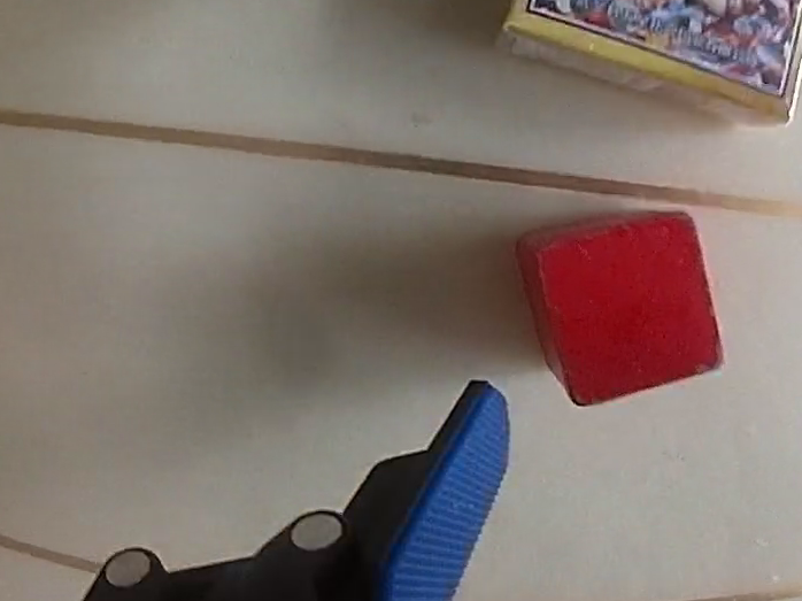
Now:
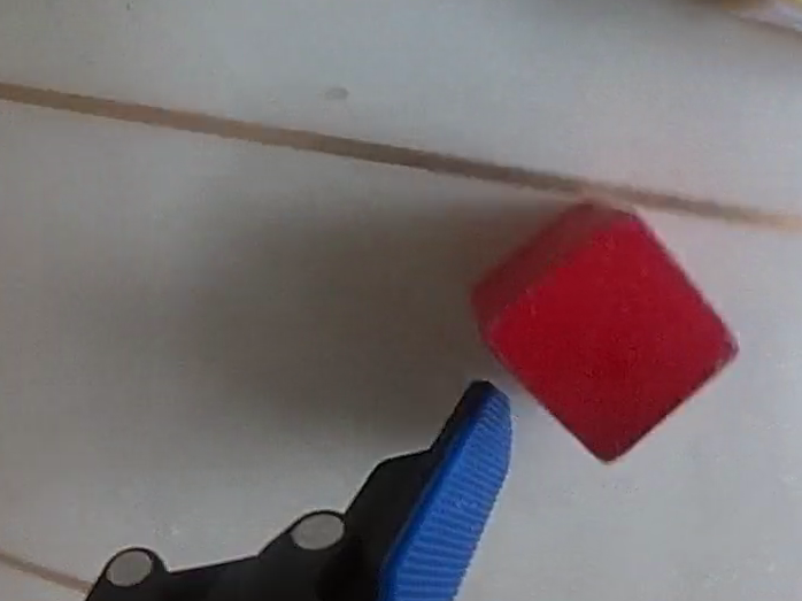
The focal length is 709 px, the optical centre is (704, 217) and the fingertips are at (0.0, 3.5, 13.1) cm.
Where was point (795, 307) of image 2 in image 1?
out of view
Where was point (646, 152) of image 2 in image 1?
[666, 154]
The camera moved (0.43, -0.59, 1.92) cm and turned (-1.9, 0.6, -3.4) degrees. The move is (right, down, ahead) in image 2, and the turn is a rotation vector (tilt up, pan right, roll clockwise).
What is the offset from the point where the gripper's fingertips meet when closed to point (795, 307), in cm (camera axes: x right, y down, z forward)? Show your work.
In image 1: out of view, so can't triangulate
Estimated depth ≈ 13.0 cm
Right of the camera = (x − centre x) × depth / focal length = (795 − 704) × 13.0 / 709 = 1.7 cm
Down from the camera = (y − centre y) × depth / focal length = (307 − 217) × 13.0 / 709 = 1.7 cm
Offset = (right, down, depth) − fingertips = (1.7, 1.7, 13.0) − (0.0, 3.5, 13.1) = (1.7, -1.8, -0.1) cm
Between the fingers? maybe
